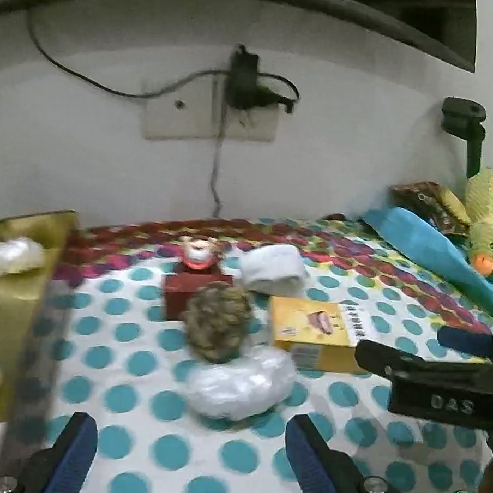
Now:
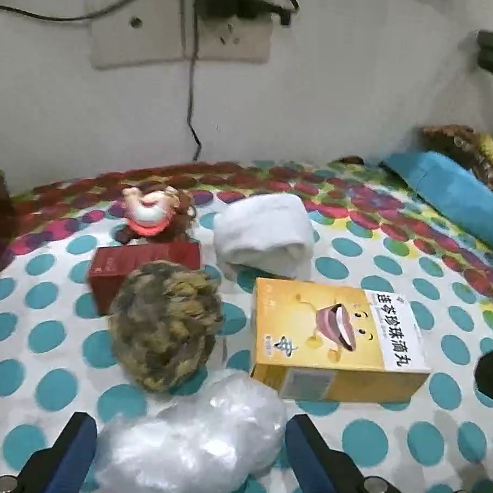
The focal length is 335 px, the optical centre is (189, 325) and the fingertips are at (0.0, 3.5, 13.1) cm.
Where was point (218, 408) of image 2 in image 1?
[258, 360]
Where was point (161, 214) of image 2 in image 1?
[206, 255]
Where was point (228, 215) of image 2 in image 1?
[248, 259]
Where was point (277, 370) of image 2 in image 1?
[287, 343]
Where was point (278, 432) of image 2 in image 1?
[291, 379]
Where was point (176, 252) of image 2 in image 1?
[219, 280]
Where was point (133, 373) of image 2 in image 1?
[200, 348]
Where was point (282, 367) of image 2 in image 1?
[290, 342]
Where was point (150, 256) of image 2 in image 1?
[202, 281]
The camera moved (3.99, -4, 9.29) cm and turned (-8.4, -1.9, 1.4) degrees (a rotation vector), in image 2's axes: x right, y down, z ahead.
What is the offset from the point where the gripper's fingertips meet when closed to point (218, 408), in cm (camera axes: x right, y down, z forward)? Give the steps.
In image 1: (258, 360)
Lens distortion: small
Without the rotation = (258, 360) rotated by (8.4, 1.9, -1.4) degrees = (270, 309)
Shift in y = 309 - 408 = -99 px
Pixels from centre = 309 - 325 = -16 px
Depth = (focal length · move down - pixels from centre · move ahead) / shift = (335 · (-4) - (-16) · 9.29) / (-99) = (-1340 - (-148.64)) / (-99) = -1191.36 / (-99) = 12.0 cm
Right of the camera = (x - centre x) · depth / focal length = (218 - 189) · 12.0 / 335 = 1.0 cm
Down from the camera = (y - centre y) · depth / focal length = (408 - 325) · 12.0 / 335 = 3.0 cm
From the fingertips = (right, down, depth) - fingertips = (1.0, 3.0, 12.0) - (0.0, 3.5, 13.1) = (1.0, -0.5, -1.1) cm
Between the fingers? yes
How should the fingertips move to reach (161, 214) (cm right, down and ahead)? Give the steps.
In image 1: (206, 255)
Lens distortion: small
Without the rotation = (206, 255) rotated by (8.4, 1.9, -1.4) degrees = (216, 201)
Shift in x = 216 - 161 = 55 px
Pixels from centre = 216 - 189 = 27 px
Depth = (focal length · move right - pixels from centre · move ahead) / shift = (335 · 3.99 - 27 · 9.29) / 55 = (1336.65 - 250.83) / 55 = 1085.82 / 55 = 19.7 cm
Right of the camera ≈ -1.8 cm
Down from the camera ≈ -6.9 cm
From the fingertips = (right, down, depth) - fingertips = (-1.8, -6.9, 19.7) - (0.0, 3.5, 13.1) = (-1.8, -10.4, 6.6) cm
Between the fingers? no
